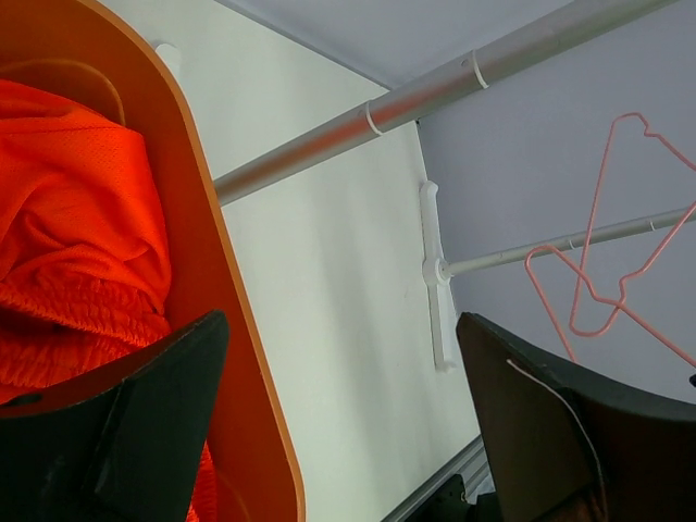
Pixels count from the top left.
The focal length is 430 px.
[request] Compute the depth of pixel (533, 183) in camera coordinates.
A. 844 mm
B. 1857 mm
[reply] A.
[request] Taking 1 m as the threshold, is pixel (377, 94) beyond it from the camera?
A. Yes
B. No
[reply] B.
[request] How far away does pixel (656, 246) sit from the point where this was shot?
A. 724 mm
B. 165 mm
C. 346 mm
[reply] A.
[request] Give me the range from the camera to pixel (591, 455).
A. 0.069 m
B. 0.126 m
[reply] A.
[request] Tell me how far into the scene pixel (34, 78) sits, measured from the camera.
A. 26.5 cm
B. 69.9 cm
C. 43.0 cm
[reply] A.
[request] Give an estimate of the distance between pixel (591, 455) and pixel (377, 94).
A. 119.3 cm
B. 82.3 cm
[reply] B.
